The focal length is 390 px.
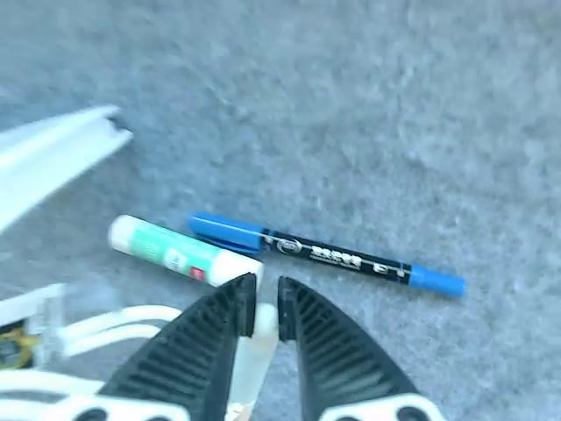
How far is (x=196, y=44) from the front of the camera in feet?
0.69

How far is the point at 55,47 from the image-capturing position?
0.752ft

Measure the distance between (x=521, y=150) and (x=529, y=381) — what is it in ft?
0.35

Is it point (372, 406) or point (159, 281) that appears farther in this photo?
point (159, 281)

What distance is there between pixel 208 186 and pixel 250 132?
1.47 inches

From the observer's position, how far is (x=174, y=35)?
8.43 inches

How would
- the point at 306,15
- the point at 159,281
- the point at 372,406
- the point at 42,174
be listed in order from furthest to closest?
the point at 159,281, the point at 306,15, the point at 42,174, the point at 372,406

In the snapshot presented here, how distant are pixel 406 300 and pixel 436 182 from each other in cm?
5.9

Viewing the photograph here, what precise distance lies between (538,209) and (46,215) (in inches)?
10.39

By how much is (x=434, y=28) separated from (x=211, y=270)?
6.22 inches

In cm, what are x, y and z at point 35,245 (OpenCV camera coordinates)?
(-15.3, 2.1, 23.8)

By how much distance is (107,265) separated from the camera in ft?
0.75

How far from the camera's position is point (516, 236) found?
0.18 metres

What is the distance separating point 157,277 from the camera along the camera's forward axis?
223mm

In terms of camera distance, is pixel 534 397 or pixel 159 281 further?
pixel 159 281

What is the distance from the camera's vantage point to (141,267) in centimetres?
22.5

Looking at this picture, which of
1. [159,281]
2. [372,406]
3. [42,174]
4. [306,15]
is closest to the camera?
[372,406]

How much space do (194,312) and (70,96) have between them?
7.29 inches

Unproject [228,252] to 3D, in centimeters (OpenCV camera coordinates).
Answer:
(-3.2, 2.1, 20.2)

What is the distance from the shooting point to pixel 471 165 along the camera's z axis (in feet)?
0.61

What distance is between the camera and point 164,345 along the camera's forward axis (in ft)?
0.31

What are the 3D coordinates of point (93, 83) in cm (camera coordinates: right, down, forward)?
(-11.2, -7.2, 22.6)

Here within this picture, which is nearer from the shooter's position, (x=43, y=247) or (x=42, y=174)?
(x=42, y=174)
